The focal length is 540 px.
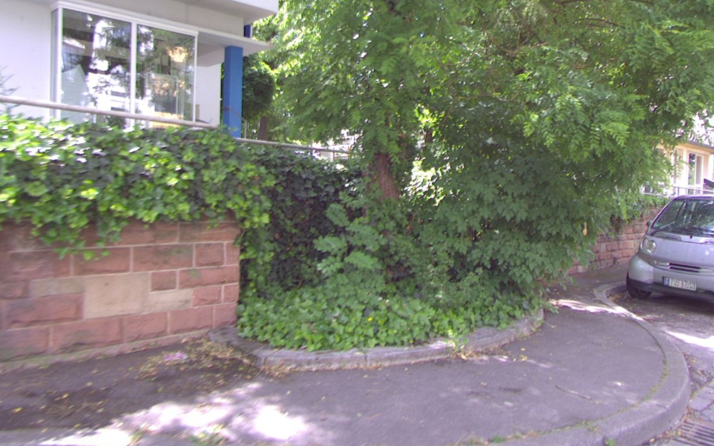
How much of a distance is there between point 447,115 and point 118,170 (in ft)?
10.2

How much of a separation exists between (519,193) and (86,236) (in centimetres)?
379

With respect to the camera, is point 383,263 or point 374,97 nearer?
point 374,97

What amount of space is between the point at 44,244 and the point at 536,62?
3.83m

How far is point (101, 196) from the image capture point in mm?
3758

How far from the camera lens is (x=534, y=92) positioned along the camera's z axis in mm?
4109

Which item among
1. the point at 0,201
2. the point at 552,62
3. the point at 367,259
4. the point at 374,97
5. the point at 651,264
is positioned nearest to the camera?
the point at 0,201

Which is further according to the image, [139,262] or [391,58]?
[139,262]

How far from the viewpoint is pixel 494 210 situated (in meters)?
5.09

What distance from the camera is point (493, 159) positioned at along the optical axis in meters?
5.34

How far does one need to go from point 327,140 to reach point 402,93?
2.61 ft

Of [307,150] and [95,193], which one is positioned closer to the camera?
[95,193]

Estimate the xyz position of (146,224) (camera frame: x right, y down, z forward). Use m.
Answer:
(-1.64, 0.01, 4.21)

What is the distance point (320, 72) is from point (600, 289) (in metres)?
5.31

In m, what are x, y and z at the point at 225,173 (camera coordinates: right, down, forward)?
(-1.08, -0.39, 4.44)

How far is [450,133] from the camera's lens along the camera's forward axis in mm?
5547

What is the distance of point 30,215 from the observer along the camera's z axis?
343 cm

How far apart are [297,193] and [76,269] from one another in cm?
273

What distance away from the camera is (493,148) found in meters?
5.63

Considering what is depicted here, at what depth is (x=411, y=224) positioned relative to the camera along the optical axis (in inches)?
225

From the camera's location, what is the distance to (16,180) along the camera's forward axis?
3384mm

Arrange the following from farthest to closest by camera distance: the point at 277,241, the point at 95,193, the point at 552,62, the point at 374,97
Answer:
1. the point at 277,241
2. the point at 374,97
3. the point at 552,62
4. the point at 95,193

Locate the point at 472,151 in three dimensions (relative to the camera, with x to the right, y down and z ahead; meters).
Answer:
(1.13, -0.68, 5.36)
